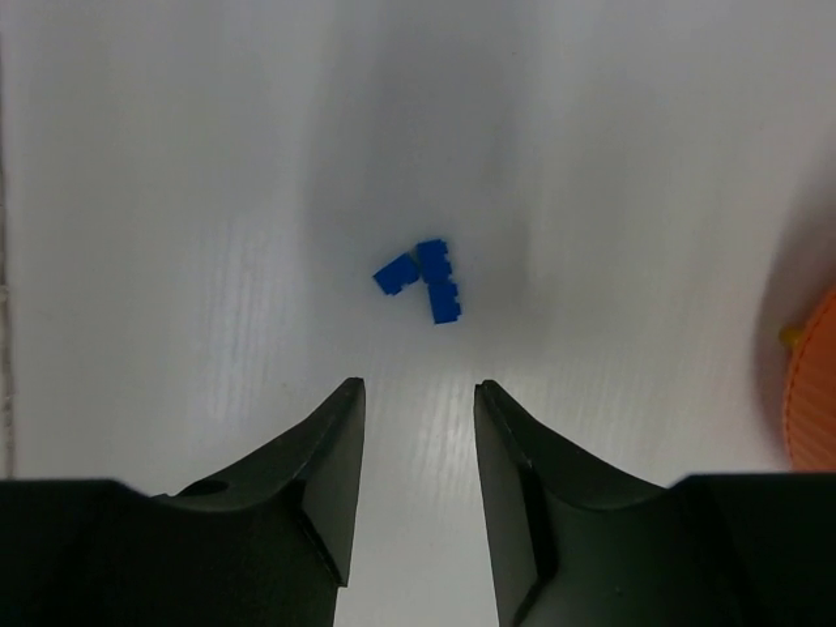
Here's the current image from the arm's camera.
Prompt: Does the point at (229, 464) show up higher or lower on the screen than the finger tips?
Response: The point at (229, 464) is lower in the photo.

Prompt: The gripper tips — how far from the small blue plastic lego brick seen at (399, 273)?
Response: Close to 66 millimeters.

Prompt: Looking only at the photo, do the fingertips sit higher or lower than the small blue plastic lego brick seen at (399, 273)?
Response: The fingertips are lower in the photo.

